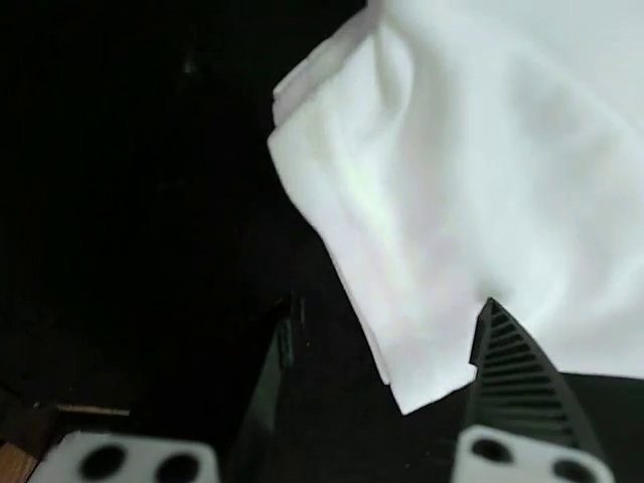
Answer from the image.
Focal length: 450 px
Of the two, the spot at pixel 151,445 and the spot at pixel 204,34, which one is farther back? -> spot at pixel 204,34
What distance separates the spot at pixel 283,213 from the spot at pixel 151,445 in mm? Number only. -> 70
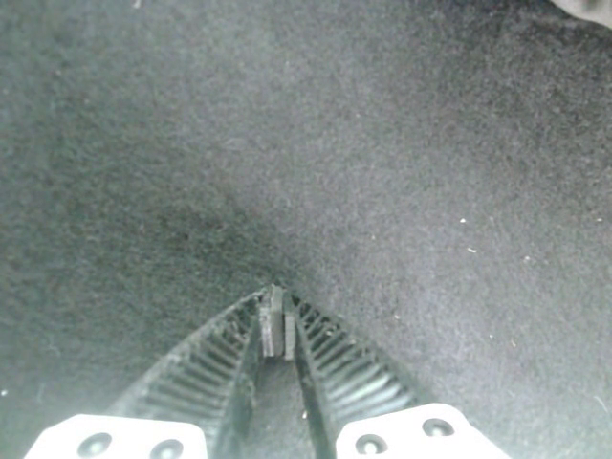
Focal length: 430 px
What distance separates the spot at pixel 462,108 from the spot at pixel 217,353 in mm? Number only. -> 141
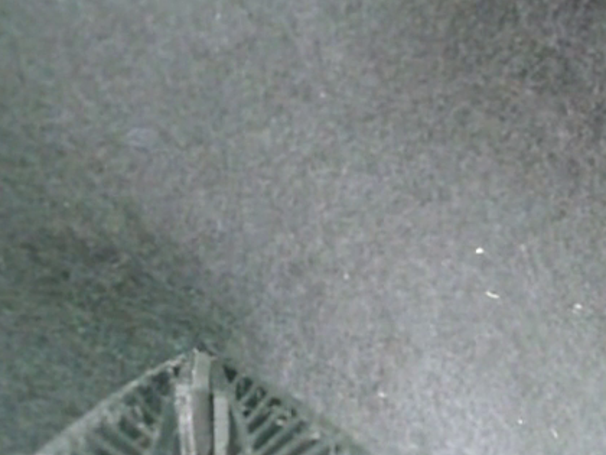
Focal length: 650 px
What distance separates the spot at pixel 217,70 from the spot at pixel 328,162 in mm? Number only. -> 38
